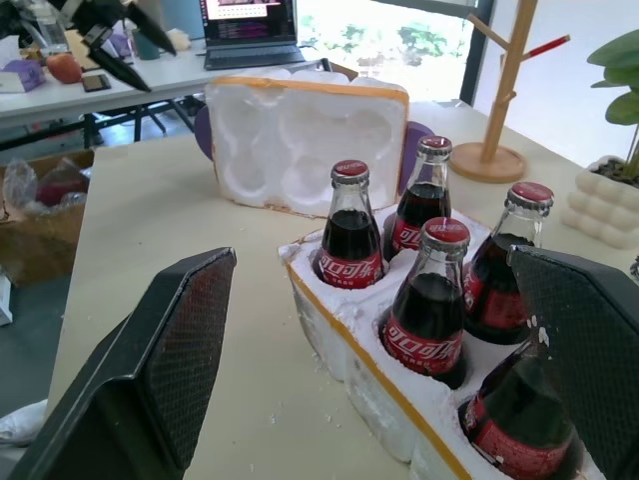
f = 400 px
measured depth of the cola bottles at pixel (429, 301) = 24.4 cm
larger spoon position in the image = not in the image
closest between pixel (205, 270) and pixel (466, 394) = pixel (205, 270)
